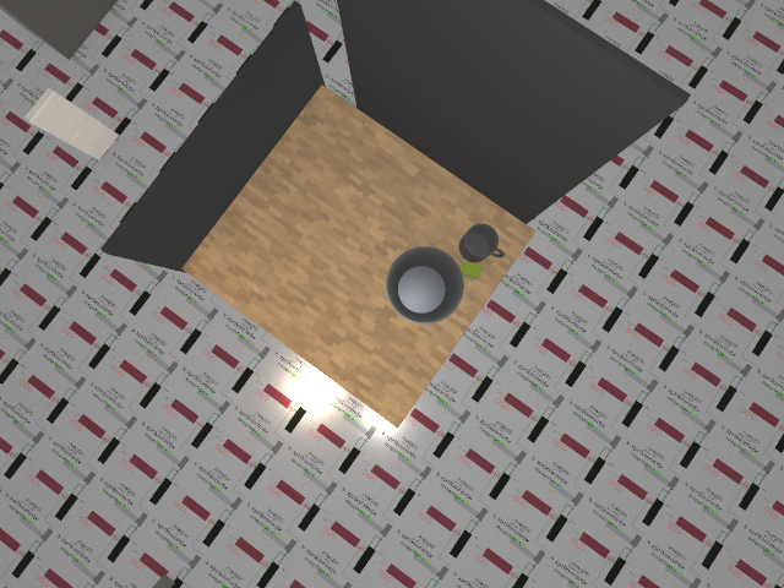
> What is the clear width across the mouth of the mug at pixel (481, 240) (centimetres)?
9cm
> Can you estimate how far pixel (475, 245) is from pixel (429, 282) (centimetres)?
18cm
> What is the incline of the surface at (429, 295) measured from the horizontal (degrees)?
0 deg
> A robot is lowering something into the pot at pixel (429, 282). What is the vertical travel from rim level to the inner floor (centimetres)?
13cm
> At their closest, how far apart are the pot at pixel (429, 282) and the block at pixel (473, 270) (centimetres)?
3cm
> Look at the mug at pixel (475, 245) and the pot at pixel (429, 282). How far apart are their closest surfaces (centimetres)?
6cm
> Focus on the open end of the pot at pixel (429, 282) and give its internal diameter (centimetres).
21cm
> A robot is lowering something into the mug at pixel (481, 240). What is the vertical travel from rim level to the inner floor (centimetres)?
9cm
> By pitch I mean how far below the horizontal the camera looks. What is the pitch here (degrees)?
86 deg
